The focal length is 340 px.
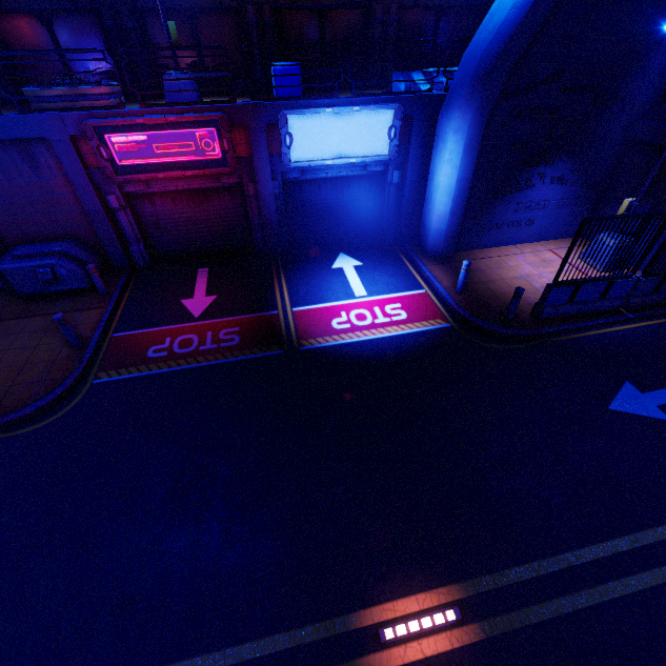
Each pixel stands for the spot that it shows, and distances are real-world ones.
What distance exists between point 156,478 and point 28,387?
432 centimetres

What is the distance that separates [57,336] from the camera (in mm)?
9288

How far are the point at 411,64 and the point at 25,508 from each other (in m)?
20.0

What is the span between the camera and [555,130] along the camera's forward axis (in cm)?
1030

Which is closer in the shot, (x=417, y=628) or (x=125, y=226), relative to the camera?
(x=417, y=628)

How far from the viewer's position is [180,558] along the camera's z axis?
5425 mm

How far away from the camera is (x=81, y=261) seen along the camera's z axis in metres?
10.5

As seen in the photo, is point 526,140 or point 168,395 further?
point 526,140

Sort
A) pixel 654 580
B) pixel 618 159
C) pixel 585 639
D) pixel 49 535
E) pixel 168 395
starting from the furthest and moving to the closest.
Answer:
pixel 618 159 > pixel 168 395 > pixel 49 535 > pixel 654 580 > pixel 585 639

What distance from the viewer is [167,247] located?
12614mm

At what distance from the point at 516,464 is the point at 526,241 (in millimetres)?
9534

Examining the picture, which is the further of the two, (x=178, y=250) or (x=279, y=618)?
(x=178, y=250)

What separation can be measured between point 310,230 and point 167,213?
203 inches

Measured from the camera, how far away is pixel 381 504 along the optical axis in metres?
5.99

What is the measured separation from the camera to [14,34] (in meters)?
12.1

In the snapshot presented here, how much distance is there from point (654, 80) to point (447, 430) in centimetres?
1221

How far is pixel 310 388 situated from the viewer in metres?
7.99

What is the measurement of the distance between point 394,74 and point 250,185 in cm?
571

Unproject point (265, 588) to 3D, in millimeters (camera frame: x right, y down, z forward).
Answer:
(-1022, 3887, 5100)

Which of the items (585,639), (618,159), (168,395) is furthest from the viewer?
(618,159)

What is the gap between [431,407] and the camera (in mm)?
7523

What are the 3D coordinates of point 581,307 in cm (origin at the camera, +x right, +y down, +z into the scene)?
(694, -70, 940)

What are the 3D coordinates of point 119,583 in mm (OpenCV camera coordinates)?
(-3296, 3868, 5187)
